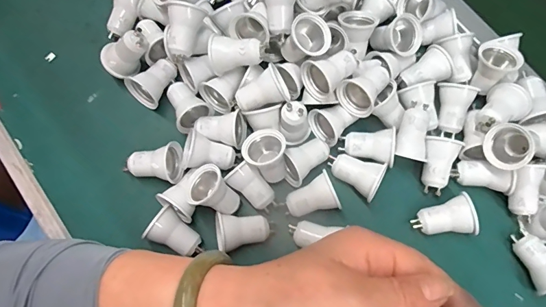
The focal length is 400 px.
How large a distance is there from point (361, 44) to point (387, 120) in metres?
0.071

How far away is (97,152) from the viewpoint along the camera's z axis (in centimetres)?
34.3

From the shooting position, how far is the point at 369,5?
359 millimetres

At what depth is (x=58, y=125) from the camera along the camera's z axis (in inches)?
14.08

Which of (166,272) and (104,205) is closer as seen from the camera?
(166,272)

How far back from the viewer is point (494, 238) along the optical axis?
1.063ft

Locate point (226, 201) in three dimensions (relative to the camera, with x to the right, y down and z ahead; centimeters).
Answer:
(-3.6, 3.8, 31.1)

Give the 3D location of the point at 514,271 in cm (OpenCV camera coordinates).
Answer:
(19.5, 9.6, 32.0)

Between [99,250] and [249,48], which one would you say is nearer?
[99,250]

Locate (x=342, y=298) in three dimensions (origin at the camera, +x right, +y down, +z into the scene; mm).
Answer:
(34, 71, 193)

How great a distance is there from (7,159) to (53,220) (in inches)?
2.68

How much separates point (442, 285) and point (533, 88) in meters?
0.215

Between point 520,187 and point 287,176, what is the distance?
0.184 meters

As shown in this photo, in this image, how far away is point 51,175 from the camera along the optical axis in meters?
0.341

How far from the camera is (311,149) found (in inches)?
12.69

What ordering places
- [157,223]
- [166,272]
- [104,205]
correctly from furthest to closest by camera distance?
[104,205] → [157,223] → [166,272]

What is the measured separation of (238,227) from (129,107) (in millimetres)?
152

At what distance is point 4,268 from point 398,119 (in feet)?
1.008

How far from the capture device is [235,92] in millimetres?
331

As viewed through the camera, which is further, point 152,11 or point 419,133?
point 152,11

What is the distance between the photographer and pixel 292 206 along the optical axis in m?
0.314

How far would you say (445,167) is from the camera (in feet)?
1.050

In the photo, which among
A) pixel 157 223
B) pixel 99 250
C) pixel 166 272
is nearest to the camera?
pixel 166 272
